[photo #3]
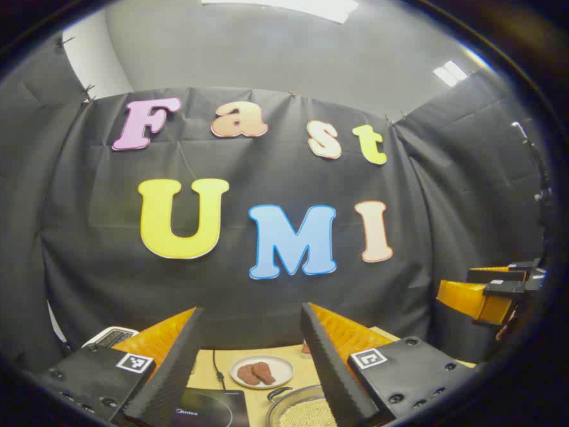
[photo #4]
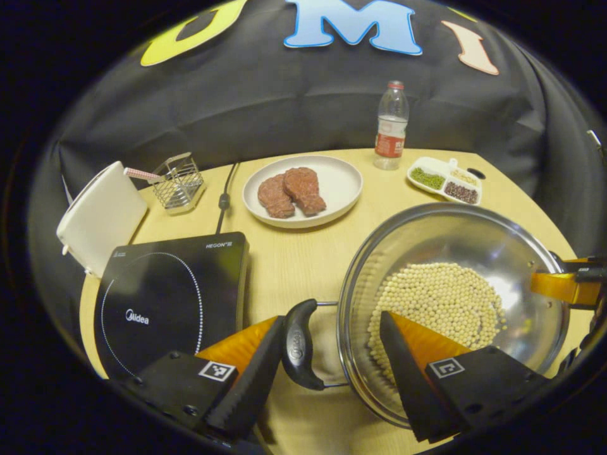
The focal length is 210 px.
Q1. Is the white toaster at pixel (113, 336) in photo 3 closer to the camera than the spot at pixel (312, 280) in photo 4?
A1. No.

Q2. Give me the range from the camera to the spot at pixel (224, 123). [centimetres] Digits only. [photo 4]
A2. 36.2

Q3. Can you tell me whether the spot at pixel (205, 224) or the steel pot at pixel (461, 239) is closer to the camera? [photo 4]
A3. steel pot at pixel (461, 239)

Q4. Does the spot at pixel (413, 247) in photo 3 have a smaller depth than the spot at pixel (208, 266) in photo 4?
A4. No.

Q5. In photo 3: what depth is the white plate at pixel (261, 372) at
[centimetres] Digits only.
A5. 44.4

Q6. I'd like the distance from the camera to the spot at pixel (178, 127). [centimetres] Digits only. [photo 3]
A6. 68.9

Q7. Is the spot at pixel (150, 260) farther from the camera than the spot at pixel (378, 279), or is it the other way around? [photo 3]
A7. spot at pixel (378, 279)

